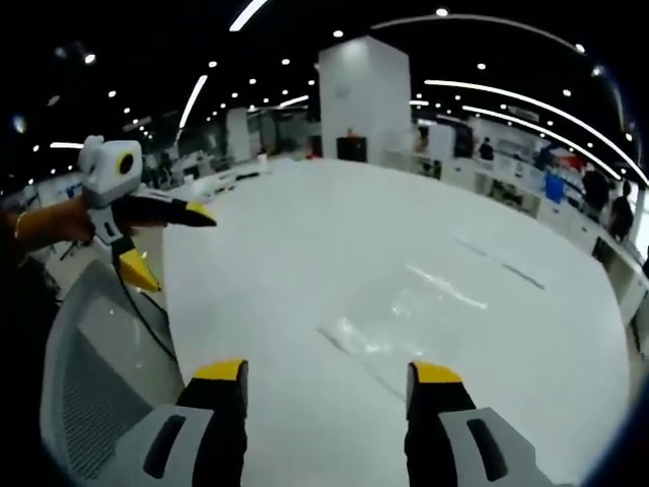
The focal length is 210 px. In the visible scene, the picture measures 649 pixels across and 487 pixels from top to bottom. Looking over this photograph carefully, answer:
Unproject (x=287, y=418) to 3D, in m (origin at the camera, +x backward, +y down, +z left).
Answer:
(-0.183, 0.176, 0.042)

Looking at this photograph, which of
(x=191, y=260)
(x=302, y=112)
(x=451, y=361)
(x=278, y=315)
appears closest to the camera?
(x=451, y=361)

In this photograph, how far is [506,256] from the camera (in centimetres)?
39.9

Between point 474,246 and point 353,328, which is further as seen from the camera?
point 474,246

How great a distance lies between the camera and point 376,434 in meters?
0.16

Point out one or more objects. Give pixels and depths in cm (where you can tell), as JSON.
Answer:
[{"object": "clear plastic resealable bag", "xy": [405, 315]}, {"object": "grey mesh chair", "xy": [85, 375]}, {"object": "large white table", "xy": [305, 233], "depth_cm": 57.4}]

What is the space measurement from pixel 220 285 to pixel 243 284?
0.178 feet

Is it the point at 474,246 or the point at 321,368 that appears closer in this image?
the point at 321,368

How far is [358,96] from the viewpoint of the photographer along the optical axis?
2166 mm

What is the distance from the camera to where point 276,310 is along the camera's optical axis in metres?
0.33

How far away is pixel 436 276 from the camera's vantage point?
371 millimetres

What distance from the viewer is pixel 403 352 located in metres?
0.25

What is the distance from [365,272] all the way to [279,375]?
0.25 meters

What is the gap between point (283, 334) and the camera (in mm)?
292

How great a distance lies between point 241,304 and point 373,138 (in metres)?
2.69

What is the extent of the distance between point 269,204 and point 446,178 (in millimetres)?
2138

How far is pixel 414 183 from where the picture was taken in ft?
3.45

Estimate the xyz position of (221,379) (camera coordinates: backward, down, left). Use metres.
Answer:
(-0.075, 0.054, 0.046)
